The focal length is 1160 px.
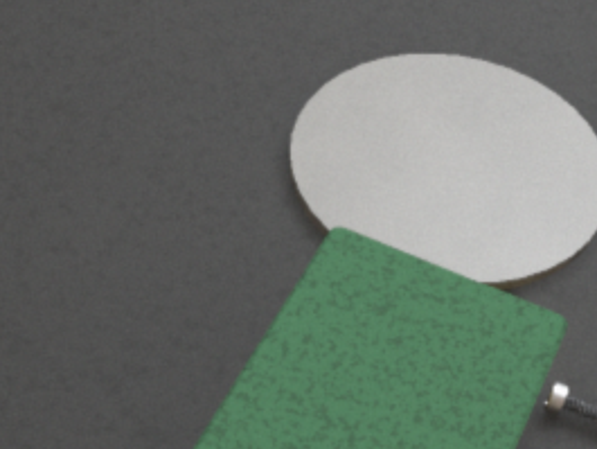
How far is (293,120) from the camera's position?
0.350 metres

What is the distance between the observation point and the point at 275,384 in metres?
0.251

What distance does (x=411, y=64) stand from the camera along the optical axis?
0.364m

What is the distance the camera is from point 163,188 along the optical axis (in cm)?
32.8

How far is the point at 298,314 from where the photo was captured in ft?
0.865
